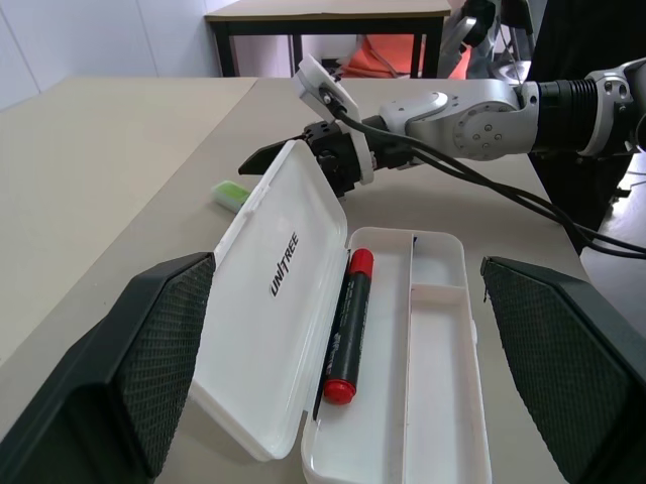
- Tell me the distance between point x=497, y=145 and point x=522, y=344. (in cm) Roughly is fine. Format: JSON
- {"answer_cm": 27}
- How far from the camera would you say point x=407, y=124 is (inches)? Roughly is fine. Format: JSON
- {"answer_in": 12}
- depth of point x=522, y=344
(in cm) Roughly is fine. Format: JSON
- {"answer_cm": 8}
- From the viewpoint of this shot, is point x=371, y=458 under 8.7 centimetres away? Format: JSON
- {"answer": false}
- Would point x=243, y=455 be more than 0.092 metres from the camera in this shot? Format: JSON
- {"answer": true}
